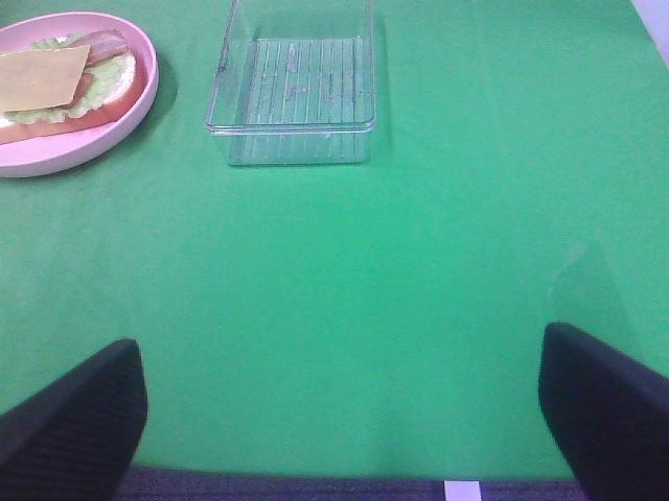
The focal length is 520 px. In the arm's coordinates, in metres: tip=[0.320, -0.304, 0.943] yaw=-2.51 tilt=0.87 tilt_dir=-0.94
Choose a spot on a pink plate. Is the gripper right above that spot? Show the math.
Pink plate: at (52, 153)
Going straight down, the gripper lands at: (325, 461)
Offset right in the image ≈ -0.232 m
Offset up in the image ≈ 0.247 m
Image right, in the arm's axes = (cos(yaw), sin(yaw)) = (cos(-2.51), sin(-2.51)) = (-0.807, -0.590)
Image up, in the arm's axes = (-sin(yaw), cos(yaw)) = (0.590, -0.807)
Move = offset right × image right + offset up × image up = -0.232 × (-0.807, -0.590) + 0.247 × (0.590, -0.807) = (0.333, -0.062) m
New position = tip + move = (0.320, -0.304) + (0.333, -0.062) = (0.653, -0.366) m
Length of the move = √(0.333² + (-0.062)²) = 0.339 m
Lined up (within 0.02 m)? 0.339 ≥ 0.02, so no
